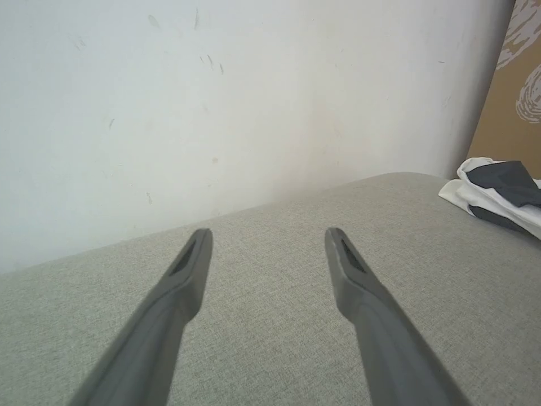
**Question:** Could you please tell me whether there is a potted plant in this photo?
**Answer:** No, there is no potted plant in view.

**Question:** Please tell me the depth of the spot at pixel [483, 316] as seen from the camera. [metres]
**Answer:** 0.215

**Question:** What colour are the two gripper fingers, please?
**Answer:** Dark grey

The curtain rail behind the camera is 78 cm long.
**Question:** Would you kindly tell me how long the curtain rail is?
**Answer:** The curtain rail is 78 cm long.

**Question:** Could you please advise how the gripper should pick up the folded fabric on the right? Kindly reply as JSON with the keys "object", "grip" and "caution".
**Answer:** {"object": "folded fabric", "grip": "pinch a raised fold gently between both fingers and lift slowly", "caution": "avoid catching the surface underneath"}

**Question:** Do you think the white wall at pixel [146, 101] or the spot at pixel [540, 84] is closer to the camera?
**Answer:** white wall

